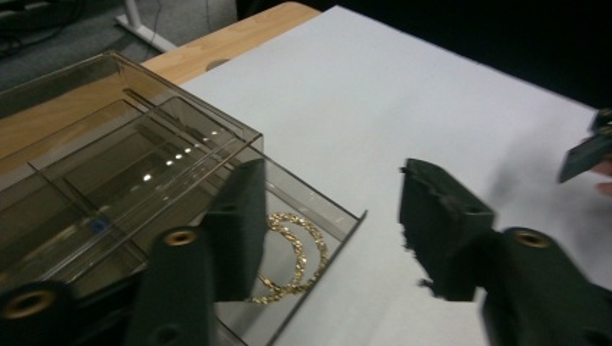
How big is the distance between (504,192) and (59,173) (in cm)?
37.5

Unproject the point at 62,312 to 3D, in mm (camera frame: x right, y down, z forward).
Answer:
(-43, 24, 55)

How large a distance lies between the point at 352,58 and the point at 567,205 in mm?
299

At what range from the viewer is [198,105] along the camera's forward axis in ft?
0.597

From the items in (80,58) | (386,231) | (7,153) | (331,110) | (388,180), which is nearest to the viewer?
(7,153)

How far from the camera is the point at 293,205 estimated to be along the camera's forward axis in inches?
7.15

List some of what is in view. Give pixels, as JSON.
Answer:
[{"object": "gold chain", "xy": [292, 255]}]

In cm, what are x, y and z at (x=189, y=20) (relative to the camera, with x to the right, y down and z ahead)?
(-62.5, -82.0, 167.3)

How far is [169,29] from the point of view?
5.250ft

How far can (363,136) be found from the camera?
0.334m

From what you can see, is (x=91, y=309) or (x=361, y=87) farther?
(x=361, y=87)

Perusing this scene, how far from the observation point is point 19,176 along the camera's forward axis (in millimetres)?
202

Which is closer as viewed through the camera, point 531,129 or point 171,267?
point 171,267

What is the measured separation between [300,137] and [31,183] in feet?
0.714

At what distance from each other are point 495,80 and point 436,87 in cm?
9.7

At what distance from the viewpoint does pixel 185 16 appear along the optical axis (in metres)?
1.698

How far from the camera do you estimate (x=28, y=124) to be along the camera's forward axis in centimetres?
19.3

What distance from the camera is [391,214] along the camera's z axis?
0.274m
